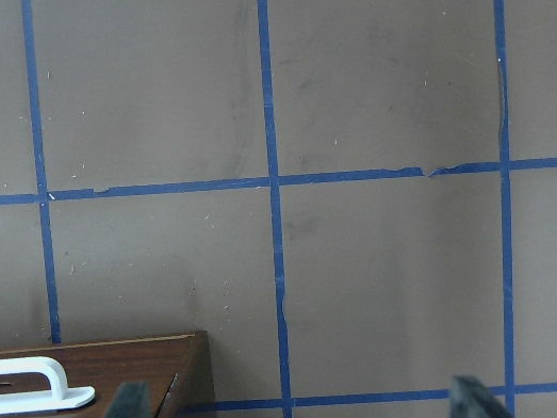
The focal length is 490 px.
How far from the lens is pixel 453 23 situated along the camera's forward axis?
1.665ft

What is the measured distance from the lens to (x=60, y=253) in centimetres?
51.6

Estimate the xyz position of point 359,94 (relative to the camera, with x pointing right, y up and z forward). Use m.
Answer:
(0.083, 0.117, 0.511)

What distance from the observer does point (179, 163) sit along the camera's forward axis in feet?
1.681

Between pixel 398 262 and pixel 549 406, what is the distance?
226mm

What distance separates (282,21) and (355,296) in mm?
293

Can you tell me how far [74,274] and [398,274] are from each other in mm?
344

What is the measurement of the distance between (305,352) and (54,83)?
38.5 cm

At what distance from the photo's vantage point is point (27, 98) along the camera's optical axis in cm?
50.5

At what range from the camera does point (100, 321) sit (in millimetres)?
522

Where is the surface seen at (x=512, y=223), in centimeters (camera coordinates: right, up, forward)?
(24.3, -1.5, 52.3)

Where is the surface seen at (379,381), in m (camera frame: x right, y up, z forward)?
(0.108, -0.184, 0.532)

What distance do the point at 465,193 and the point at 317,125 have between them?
0.169 metres

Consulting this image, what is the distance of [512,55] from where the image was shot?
0.511m

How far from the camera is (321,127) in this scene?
1.681ft

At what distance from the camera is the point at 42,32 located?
0.500m

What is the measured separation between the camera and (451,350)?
0.531 m

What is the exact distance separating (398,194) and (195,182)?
0.212 metres
